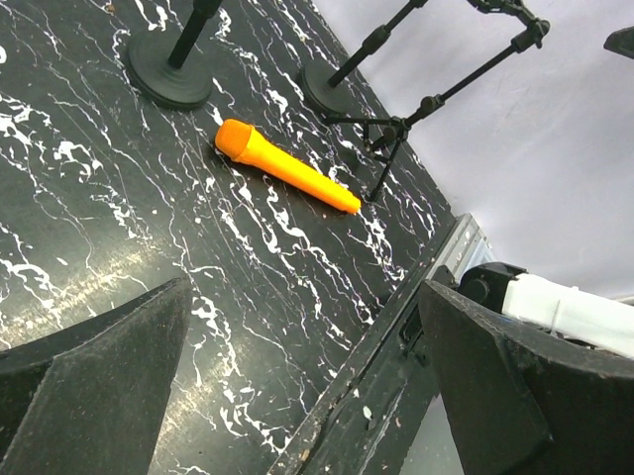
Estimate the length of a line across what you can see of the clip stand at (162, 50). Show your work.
Real span ≈ 9.5 cm
Endpoints: (128, 47), (202, 55)
Apparent span = √((202 - 128)² + (55 - 47)²) = 74 px
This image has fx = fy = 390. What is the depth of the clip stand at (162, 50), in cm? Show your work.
Depth = focal length × real span / apparent span = 390 × 9.5 / 74 = 50.1 cm
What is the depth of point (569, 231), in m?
0.749
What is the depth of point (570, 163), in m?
0.686
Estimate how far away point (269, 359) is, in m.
0.443
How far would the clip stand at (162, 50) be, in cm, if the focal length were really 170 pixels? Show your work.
Depth = focal length × real span / apparent span = 170 × 9.5 / 74 = 21.8 cm
